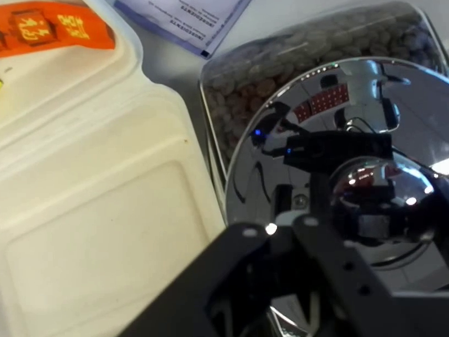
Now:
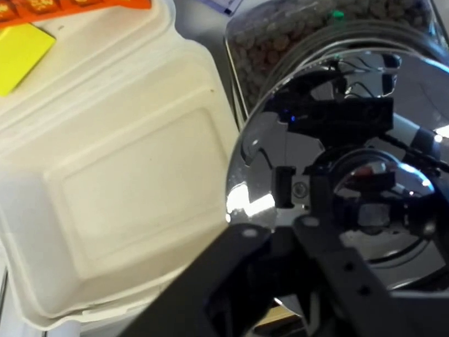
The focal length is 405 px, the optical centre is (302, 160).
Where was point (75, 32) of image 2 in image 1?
[24, 74]
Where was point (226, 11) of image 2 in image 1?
[204, 53]
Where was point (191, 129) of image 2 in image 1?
[160, 185]
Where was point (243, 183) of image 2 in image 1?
hidden
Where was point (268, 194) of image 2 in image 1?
hidden
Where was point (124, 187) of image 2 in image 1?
[79, 253]
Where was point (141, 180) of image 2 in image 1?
[99, 245]
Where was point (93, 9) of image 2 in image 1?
[46, 49]
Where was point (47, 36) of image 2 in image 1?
out of view
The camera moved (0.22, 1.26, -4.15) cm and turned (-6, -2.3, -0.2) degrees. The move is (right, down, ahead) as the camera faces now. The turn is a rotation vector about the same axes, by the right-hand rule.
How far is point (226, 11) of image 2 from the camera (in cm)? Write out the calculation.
In image 1: (204, 53)
Lens distortion: small
Without the rotation = (204, 53) rotated by (6, 2.3, 0.2) degrees = (218, 7)
Parallax in x = 218 - 226 = -8 px, too small to triangulate
Depth by eye ≈ 31.2 cm
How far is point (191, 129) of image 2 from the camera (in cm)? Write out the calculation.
In image 1: (160, 185)
Lens distortion: small
Without the rotation = (160, 185) rotated by (6, 2.3, 0.2) degrees = (178, 142)
Parallax in x = 178 - 191 = -13 px
Pixels from centre = 178 - 302 = -124 px
Depth = (focal length * move right - pixels from centre * move ahead) / parallax = (405 * 0.22 - (-124) * (-4.15)) / (-13) = (89.1 - 514.6) / (-13) = -425.5 / (-13) = 32.7 cm
